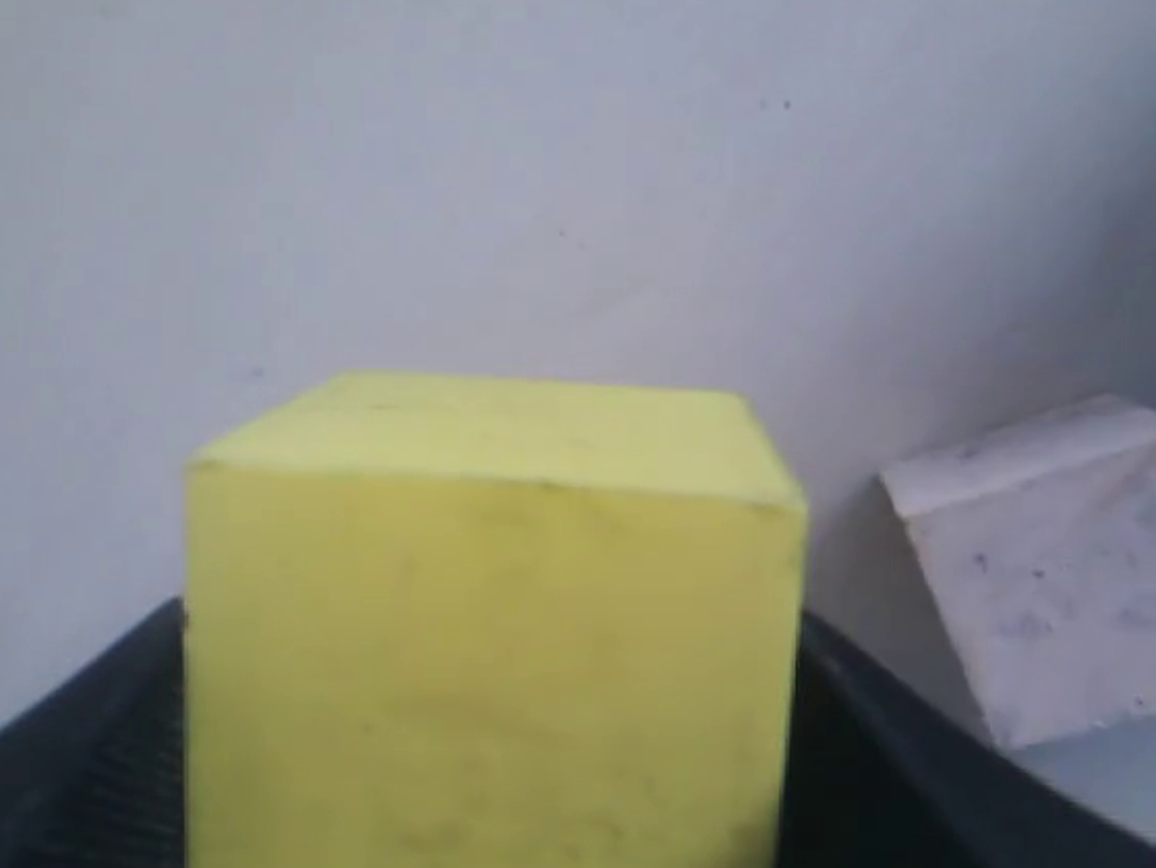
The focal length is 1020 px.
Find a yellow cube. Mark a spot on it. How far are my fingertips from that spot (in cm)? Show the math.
Where the fingertips would meet: pixel (503, 677), depth ~ 12.0 cm
Yellow cube: pixel (489, 647), depth ~ 8.7 cm
Forward = object depth - fingertip depth = 8.7 - 12.0 = -3.3 cm
Right of the fingertips ~ -0.2 cm
Down from the fingertips ~ -1.1 cm
Total distance = sqrt(forward**2 + right**2 + down**2) = sqrt((-3.3)**2 + (-0.2)**2 + (-1.1)**2) = 3.5 cm
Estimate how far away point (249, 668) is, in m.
0.091
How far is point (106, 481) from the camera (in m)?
0.233
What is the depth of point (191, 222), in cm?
21.6
